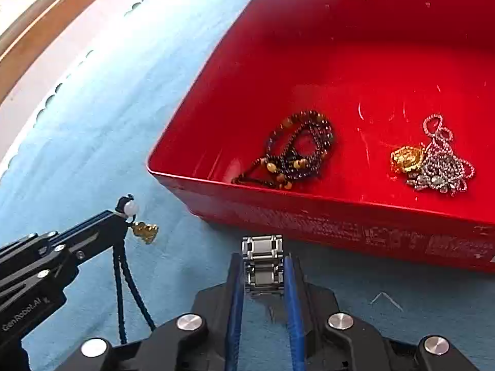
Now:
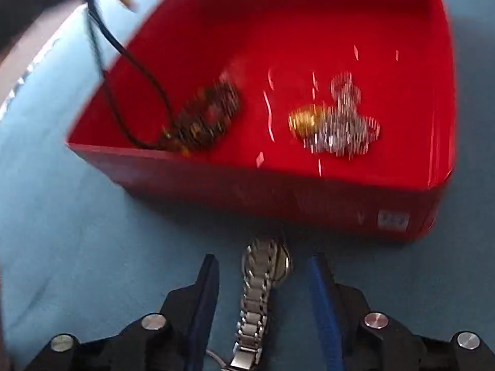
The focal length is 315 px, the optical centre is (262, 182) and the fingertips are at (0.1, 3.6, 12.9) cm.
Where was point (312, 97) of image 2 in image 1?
[405, 133]
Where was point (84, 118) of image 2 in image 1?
[164, 143]
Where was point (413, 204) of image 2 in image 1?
out of view
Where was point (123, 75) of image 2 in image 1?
[202, 99]
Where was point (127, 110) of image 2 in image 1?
[209, 136]
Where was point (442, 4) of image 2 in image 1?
out of view
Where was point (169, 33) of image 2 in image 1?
[245, 57]
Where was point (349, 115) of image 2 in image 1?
[446, 153]
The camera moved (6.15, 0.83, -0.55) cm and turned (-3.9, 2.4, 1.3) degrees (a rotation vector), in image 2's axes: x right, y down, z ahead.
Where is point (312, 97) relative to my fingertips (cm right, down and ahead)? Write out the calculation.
Match in image 1: (405, 133)
Lens distortion: too large to triangulate
Estimated depth ≈ 22.4 cm
Right of the camera ≈ 3.7 cm
Down from the camera ≈ -6.2 cm
Offset = (right, down, depth) − fingertips = (3.7, -6.2, 22.4) − (0.1, 3.6, 12.9) = (3.6, -9.8, 9.5) cm
Is that point where the fingertips would close? no
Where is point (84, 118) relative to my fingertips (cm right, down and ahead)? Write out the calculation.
Match in image 1: (164, 143)
Lens distortion: too large to triangulate
Estimated depth ≈ 21.5 cm
Right of the camera ≈ -13.9 cm
Down from the camera ≈ -5.0 cm
Offset = (right, down, depth) − fingertips = (-13.9, -5.0, 21.5) − (0.1, 3.6, 12.9) = (-14.0, -8.6, 8.6) cm
Is that point where the fingertips would close? no
